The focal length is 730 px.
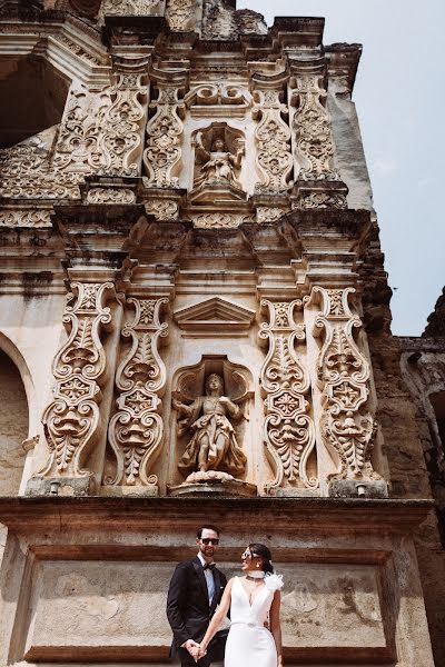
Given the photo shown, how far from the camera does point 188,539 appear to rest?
568 cm

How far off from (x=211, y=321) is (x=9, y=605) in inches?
130

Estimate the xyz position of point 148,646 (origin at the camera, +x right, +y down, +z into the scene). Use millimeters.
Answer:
(-531, 2250, 5246)

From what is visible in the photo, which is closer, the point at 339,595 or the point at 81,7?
the point at 339,595

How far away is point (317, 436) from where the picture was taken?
21.1ft

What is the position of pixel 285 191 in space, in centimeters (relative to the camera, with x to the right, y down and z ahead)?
(73, -164, 846)

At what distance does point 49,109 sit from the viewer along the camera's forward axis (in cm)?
1084

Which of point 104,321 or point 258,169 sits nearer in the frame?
point 104,321

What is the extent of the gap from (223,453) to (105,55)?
6567 mm

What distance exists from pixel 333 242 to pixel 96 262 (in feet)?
8.03

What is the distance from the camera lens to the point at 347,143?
31.0ft

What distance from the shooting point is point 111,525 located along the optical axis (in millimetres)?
5699

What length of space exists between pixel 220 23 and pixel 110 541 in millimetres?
8921

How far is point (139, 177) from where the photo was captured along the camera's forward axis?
828 centimetres

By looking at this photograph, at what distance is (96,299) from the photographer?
7156 mm

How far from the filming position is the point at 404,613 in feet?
17.7

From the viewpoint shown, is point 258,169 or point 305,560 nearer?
point 305,560

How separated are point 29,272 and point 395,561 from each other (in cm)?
465

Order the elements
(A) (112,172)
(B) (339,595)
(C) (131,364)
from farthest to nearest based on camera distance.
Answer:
(A) (112,172), (C) (131,364), (B) (339,595)

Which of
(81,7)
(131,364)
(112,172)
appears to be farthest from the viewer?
(81,7)

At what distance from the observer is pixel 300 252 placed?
762 cm

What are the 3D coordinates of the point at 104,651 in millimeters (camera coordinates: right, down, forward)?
(-856, 2302, 5273)

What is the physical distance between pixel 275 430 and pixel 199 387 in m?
1.06
